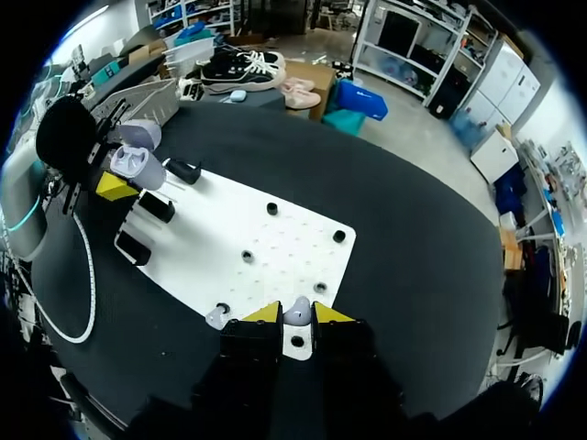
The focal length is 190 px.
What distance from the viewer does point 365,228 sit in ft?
0.760

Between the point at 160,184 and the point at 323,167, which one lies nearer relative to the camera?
the point at 160,184

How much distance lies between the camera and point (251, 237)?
20.7cm

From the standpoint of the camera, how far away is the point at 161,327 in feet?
0.540

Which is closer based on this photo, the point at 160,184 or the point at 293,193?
the point at 160,184

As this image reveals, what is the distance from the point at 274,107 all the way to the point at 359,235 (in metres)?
0.548

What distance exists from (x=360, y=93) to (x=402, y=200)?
1.120 meters

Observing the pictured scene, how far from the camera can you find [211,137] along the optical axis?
10.69 inches

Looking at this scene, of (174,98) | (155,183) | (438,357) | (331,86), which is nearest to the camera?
(155,183)

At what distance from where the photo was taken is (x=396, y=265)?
0.218m

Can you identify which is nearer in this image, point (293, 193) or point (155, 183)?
point (155, 183)

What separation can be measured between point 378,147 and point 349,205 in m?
0.145

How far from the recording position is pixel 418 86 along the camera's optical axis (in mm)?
1764

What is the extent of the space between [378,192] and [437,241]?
120 millimetres

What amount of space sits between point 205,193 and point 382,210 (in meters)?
0.232

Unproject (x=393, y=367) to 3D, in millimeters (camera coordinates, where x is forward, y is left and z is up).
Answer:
(170, -115, -166)

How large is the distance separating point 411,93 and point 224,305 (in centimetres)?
339.2

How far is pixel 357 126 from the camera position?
1080 mm

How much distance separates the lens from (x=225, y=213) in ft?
0.703

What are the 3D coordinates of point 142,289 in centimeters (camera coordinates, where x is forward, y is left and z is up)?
(17.7, 19.4, -7.4)

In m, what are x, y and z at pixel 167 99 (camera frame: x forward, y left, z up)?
(0.255, 0.261, 0.263)

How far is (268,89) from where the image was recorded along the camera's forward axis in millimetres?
534

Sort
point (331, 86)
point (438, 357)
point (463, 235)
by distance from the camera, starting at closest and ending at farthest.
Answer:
point (438, 357) < point (463, 235) < point (331, 86)
